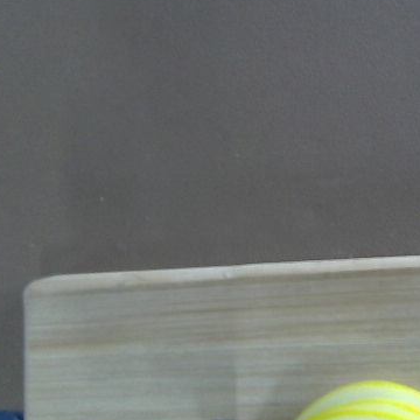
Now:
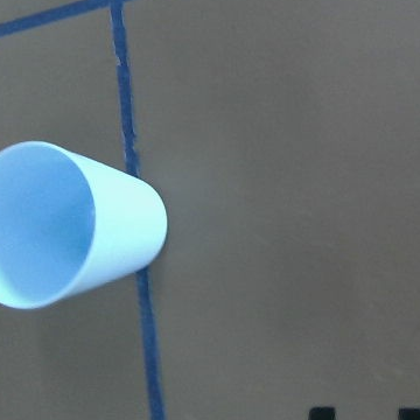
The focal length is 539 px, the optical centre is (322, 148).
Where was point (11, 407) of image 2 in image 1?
out of view
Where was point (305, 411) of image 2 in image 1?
out of view
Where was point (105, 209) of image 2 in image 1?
out of view
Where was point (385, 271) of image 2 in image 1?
out of view
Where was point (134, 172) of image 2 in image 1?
out of view
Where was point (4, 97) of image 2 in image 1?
out of view
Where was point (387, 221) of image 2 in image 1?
out of view
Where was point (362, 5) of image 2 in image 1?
out of view
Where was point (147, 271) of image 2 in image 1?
out of view
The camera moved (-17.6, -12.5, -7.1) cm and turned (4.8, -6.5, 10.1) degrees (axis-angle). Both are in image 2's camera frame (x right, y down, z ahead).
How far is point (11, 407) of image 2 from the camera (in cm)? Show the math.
Same point in image 1: out of view, so can't triangulate
Estimated depth ≈ 33.1 cm
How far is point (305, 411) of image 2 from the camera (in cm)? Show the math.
Same point in image 1: out of view, so can't triangulate
Estimated depth ≈ 29.3 cm
